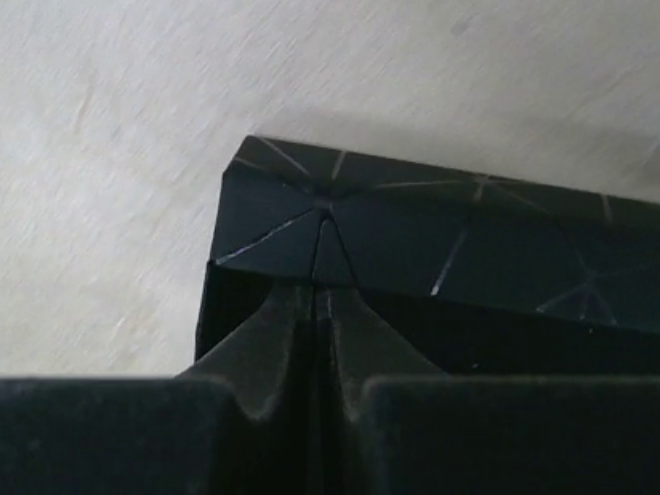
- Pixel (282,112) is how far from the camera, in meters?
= 0.140
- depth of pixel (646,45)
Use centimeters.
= 13.2
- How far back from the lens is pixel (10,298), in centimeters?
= 16.1
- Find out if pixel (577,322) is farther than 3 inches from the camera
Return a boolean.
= True
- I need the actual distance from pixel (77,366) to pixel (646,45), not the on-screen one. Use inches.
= 6.2
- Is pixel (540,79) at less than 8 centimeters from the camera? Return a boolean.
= False
